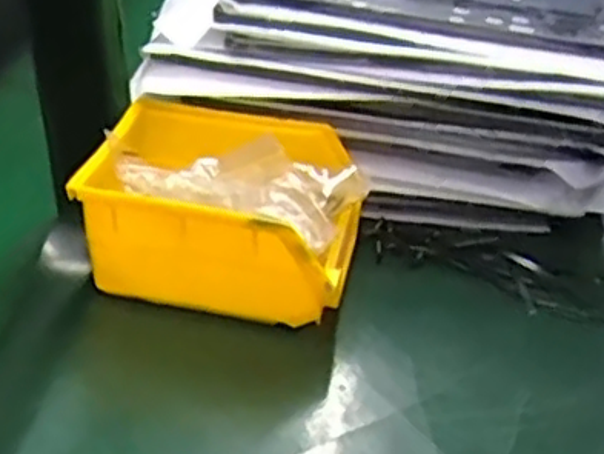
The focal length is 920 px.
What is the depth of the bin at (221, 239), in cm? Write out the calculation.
Edge pixels: (66, 184), (358, 232)
Physical span ≈ 16.4 cm
Apparent span = √((358 - 66)² + (232 - 184)²) = 296 px
Distance from the camera = focal length × physical span / apparent span = 920 × 16.4 / 296 = 51.0 cm
